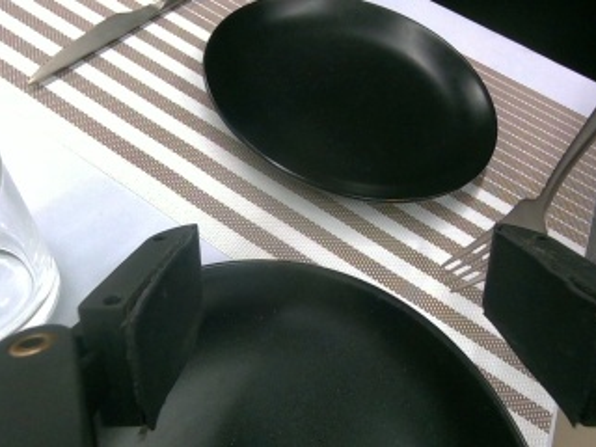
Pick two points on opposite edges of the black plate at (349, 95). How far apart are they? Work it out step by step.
Physical size ≈ 20.6 cm
Edges: (216, 30), (484, 164)
Apparent size = √((484 - 216)² + (164 - 30)²) = 300 px
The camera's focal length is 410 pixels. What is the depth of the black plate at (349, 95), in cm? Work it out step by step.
Depth = focal length × physical size / apparent size = 410 × 20.6 / 300 = 28.2 cm
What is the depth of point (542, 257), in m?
0.07
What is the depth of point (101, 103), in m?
0.26
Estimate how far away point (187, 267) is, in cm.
9.1
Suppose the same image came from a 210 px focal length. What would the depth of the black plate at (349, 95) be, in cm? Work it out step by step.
Depth = focal length × physical size / apparent size = 210 × 20.6 / 300 = 14.4 cm
